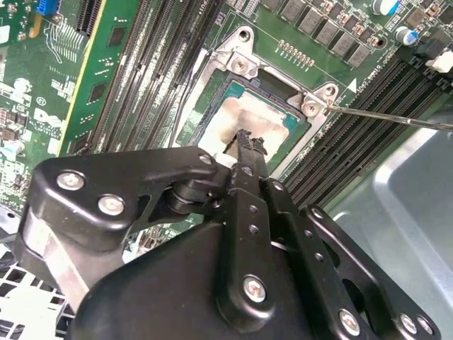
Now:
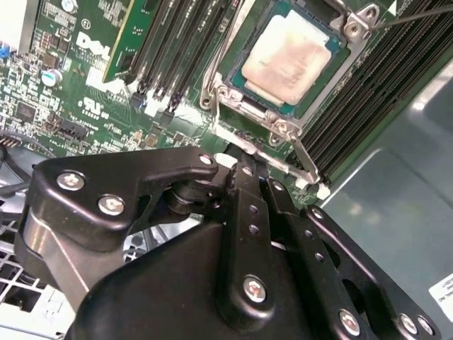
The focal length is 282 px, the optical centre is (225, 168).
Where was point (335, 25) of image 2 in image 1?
[293, 102]
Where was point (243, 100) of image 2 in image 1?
hidden
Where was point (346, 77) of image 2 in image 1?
[308, 147]
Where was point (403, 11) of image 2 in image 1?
[363, 89]
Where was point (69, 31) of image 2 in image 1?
[25, 107]
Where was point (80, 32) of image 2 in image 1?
[36, 108]
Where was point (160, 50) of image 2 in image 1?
[116, 125]
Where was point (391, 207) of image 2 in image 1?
hidden
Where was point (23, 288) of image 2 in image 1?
out of view
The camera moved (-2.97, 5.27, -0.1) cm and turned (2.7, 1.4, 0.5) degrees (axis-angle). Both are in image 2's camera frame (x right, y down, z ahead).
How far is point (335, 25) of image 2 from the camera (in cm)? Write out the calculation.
In image 1: (293, 102)
Lens distortion: small
Corrected for the turn = (293, 102) rotated by (-2.7, -1.4, -0.5) degrees = (285, 116)
Parallax in y = 116 − 25 = 91 px
Pixels from centre = 116 − 168 = -52 px
Depth = (focal length × move down − pixels from centre × move ahead) / parallax = (282 × 5.27 − (-52) × (-0.1)) / 91 = (1486.14 − 5.2) / 91 = 1480.94 / 91 = 16.3 cm
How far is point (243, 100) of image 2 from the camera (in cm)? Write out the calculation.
In image 1: hidden, so can't triangulate
Depth ≈ 18.1 cm
